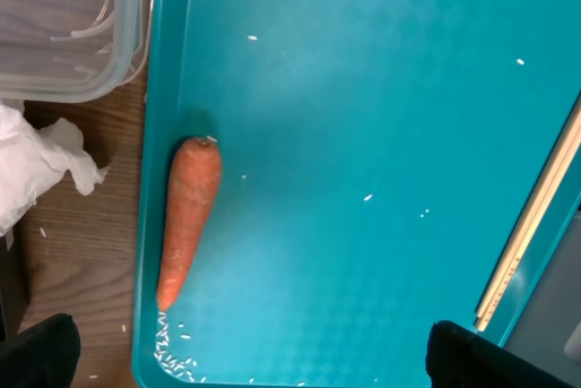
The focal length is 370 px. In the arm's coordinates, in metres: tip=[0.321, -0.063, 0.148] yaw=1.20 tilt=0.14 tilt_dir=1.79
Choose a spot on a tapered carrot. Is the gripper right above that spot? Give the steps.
Tapered carrot: at (197, 169)
Going straight down, the gripper lands at: (225, 169)
Offset right in the picture ≈ -0.016 m
Offset up in the picture ≈ 0.009 m
Picture right, in the arm's axes = (cos(yaw), sin(yaw)) = (cos(1.20), sin(1.20)) = (0.362, 0.932)
Picture up, in the arm's axes = (-sin(yaw), cos(yaw)) = (-0.932, 0.362)
Move = offset right × picture right + offset up × picture up = -0.016 × (0.362, 0.932) + 0.009 × (-0.932, 0.362) = (-0.014, -0.012) m
New position = tip + move = (0.321, -0.063) + (-0.014, -0.012) = (0.307, -0.075) m
Length of the move = √((-0.014)² + (-0.012)²) = 0.018 m
Lined up (within 0.02 m)? 0.018 < 0.02, so yes
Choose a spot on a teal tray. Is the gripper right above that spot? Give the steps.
Teal tray: at (382, 108)
Going straight down, the gripper lands at: (225, 169)
Offset right in the picture ≈ 0.100 m
Offset up in the picture ≈ 0.039 m
Picture right, in the arm's axes = (cos(yaw), sin(yaw)) = (cos(1.20), sin(1.20)) = (0.362, 0.932)
Picture up, in the arm's axes = (-sin(yaw), cos(yaw)) = (-0.932, 0.362)
Move = offset right × picture right + offset up × picture up = 0.100 × (0.362, 0.932) + 0.039 × (-0.932, 0.362) = (0.000, 0.107) m
New position = tip + move = (0.321, -0.063) + (0.000, 0.107) = (0.321, 0.044) m
Length of the move = √(0.000² + 0.107²) = 0.107 m
Lined up (within 0.02 m)? 0.107 ≥ 0.02, so no
